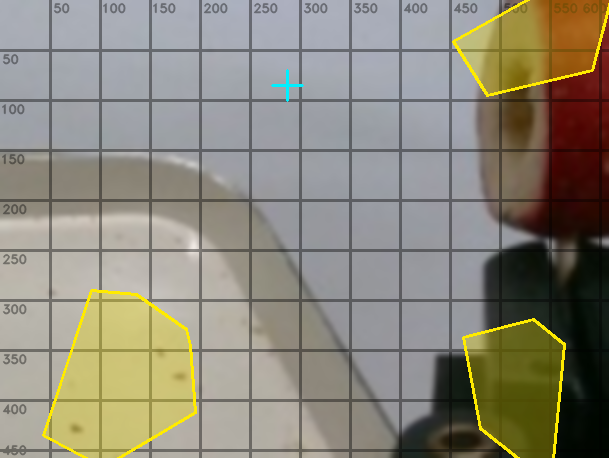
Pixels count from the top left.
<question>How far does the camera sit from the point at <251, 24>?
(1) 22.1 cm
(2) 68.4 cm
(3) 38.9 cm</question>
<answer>(3)</answer>
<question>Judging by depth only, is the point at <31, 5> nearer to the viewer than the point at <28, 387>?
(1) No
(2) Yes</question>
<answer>(1)</answer>
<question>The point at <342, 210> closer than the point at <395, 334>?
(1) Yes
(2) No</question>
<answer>(2)</answer>
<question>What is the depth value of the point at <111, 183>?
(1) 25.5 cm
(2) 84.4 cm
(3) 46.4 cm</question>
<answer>(1)</answer>
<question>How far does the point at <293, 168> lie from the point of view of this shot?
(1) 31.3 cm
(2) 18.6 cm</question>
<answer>(1)</answer>
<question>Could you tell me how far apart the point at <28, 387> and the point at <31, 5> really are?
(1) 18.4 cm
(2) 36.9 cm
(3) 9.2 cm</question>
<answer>(1)</answer>
